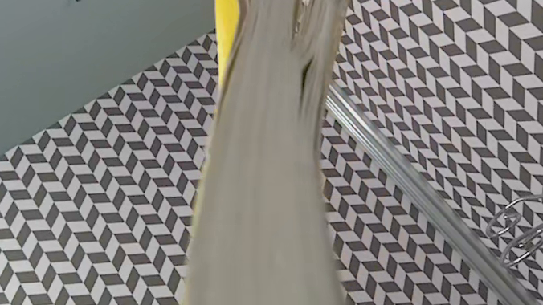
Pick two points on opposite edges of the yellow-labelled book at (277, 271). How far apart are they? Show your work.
Physical size: about 1.8 cm
Endpoints: (187, 271), (337, 271)
Apparent size = 337 - 187 = 150 px
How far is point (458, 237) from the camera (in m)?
0.89
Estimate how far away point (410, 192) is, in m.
0.93
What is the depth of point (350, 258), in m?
0.88
